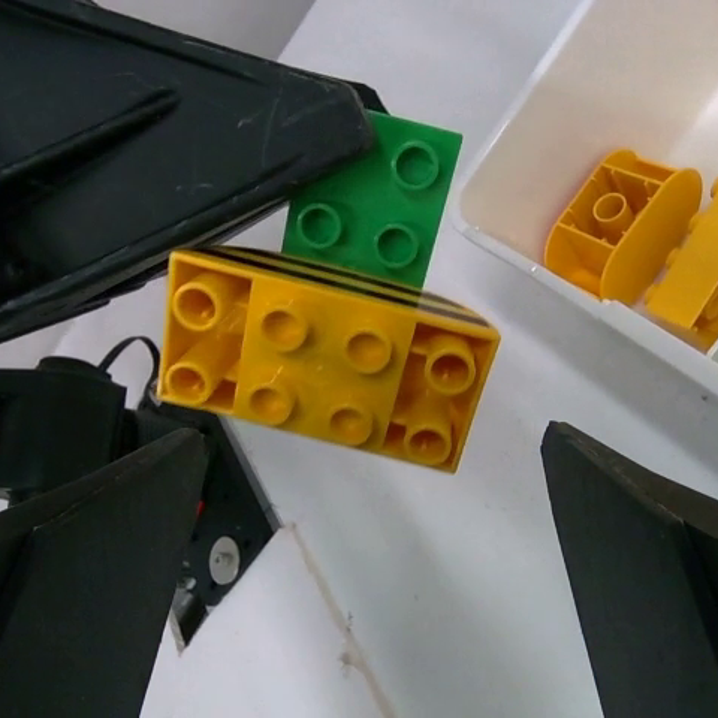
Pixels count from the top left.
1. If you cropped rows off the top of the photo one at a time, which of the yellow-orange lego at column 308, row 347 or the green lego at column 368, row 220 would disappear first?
The green lego.
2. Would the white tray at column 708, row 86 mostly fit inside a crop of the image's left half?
No.
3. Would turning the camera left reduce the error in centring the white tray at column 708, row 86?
No.
